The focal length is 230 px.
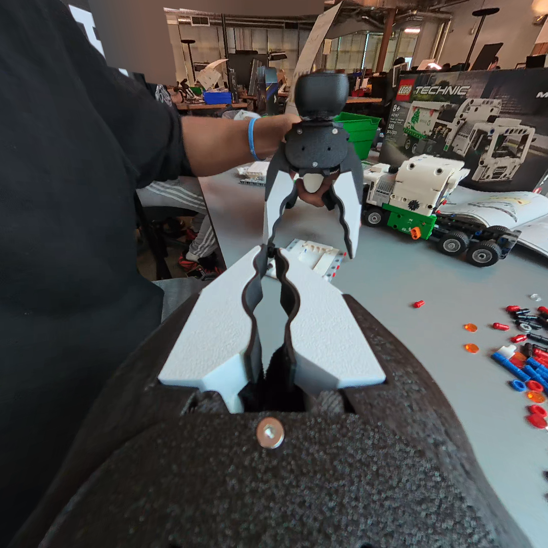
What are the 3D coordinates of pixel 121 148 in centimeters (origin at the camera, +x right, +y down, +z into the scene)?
(-19.7, -16.2, 29.6)

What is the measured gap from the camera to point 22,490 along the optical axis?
0.15 meters

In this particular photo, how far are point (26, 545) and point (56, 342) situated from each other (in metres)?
0.18

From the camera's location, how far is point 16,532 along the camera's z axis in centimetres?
14.8

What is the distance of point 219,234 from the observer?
0.35m

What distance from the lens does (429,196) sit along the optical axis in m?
0.29

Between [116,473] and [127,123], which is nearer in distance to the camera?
[116,473]

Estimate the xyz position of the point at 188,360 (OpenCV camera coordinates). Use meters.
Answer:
(-0.026, 0.026, 0.069)

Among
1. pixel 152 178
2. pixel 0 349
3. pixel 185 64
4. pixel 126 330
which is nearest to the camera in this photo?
pixel 0 349

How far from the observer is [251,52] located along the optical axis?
4.95 m

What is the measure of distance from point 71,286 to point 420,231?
0.39 meters

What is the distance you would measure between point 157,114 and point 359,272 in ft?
1.17

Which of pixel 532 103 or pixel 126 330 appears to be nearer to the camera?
pixel 126 330

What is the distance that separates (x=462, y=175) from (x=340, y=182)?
0.484 feet

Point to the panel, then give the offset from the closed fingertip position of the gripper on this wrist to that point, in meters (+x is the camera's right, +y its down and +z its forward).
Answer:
[318, 256], offset (0.060, -0.008, 0.150)

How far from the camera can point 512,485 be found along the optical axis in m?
0.13

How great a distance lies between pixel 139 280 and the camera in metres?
0.31

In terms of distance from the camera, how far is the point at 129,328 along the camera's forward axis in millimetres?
255
